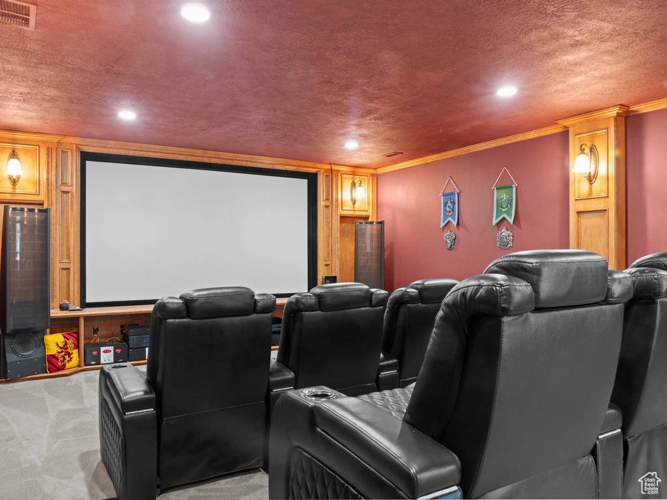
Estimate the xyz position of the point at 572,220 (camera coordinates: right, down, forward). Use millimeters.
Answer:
(2348, -292, 4555)

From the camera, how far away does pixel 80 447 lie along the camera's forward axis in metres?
2.85

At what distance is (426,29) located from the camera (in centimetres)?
273

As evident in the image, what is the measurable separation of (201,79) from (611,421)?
337cm

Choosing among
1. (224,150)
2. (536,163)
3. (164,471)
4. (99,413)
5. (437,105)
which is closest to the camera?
(164,471)

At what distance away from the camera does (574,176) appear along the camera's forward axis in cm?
454

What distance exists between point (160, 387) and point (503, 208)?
176 inches

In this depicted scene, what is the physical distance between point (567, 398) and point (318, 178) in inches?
243

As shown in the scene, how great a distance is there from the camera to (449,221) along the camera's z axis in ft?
20.3

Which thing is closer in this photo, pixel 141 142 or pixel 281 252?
pixel 141 142

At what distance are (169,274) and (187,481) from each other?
4.26 metres

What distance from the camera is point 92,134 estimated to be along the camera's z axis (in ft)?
17.3

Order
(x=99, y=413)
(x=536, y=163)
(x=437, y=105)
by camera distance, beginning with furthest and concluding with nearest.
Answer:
(x=536, y=163), (x=437, y=105), (x=99, y=413)

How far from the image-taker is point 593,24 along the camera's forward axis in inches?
105

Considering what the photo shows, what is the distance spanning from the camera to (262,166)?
6.68 meters

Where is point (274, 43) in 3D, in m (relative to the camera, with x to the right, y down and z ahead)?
(-0.37, -1.30, 2.92)

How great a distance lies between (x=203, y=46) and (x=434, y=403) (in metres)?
2.70

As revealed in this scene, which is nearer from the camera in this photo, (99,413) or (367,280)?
(99,413)

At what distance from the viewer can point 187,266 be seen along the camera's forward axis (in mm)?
6207

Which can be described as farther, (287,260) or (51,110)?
(287,260)

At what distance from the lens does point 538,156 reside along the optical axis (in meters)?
5.05

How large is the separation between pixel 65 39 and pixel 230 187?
364cm

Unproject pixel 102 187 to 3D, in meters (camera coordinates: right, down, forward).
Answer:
(-2.81, -0.76, 5.64)
